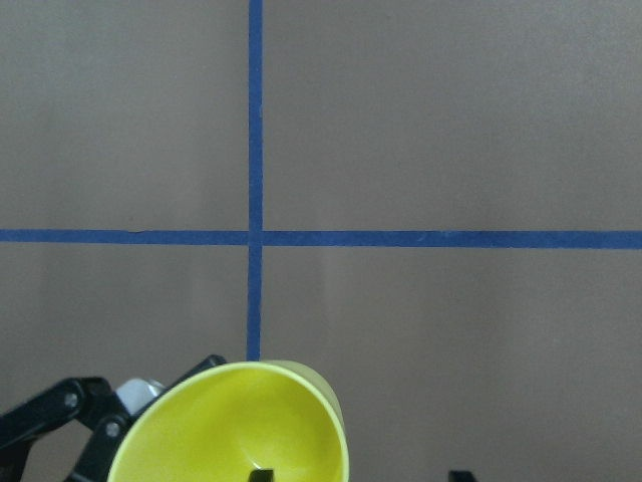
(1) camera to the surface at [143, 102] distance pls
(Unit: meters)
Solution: 0.340
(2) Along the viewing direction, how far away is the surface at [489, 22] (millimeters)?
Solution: 275
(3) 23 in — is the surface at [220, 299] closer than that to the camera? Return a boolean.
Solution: True
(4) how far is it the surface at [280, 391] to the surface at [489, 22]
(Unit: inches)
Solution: 9.4
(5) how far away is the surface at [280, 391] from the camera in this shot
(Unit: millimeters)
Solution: 198
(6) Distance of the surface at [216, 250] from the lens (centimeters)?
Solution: 32.1
